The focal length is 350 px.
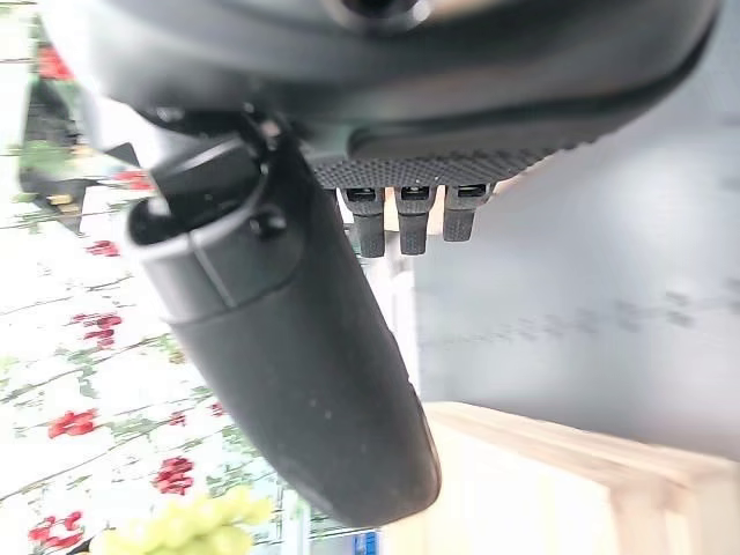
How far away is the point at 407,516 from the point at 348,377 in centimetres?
5.1

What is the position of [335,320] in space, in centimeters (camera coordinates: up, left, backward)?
(-0.6, 0.6, -6.6)

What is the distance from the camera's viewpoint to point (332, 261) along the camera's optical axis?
0.065 m

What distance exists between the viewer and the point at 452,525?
0.550 metres

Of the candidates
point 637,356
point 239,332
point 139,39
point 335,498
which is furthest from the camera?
point 637,356

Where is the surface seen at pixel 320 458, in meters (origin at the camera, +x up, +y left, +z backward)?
(-0.037, 0.010, -0.076)

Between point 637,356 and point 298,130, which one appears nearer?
point 298,130

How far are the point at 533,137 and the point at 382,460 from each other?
0.073 metres

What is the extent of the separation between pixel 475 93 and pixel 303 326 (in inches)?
1.77

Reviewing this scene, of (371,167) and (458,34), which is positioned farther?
(371,167)

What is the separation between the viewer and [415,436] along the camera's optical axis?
86 millimetres

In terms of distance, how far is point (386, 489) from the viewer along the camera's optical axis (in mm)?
84

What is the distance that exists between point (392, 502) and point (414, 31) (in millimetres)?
95

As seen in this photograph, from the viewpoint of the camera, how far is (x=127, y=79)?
44 mm

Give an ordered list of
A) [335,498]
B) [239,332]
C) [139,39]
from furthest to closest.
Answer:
[335,498]
[239,332]
[139,39]

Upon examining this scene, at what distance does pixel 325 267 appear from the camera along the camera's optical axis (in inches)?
2.51

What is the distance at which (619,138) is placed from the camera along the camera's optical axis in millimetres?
364

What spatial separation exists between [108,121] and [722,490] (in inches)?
15.37

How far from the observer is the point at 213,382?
6.6 cm

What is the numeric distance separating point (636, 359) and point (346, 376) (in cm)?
39.2

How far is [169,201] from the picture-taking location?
0.055 meters

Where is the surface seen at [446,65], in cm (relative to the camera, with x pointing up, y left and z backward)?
(2.8, -1.0, -4.4)

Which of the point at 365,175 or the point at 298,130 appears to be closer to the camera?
the point at 298,130
